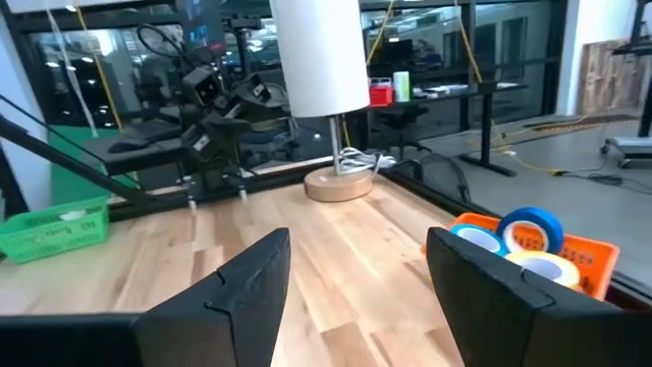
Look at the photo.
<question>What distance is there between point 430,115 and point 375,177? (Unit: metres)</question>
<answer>3.49</answer>
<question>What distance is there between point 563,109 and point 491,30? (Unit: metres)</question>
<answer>1.37</answer>
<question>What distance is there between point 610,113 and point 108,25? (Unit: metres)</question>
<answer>5.52</answer>
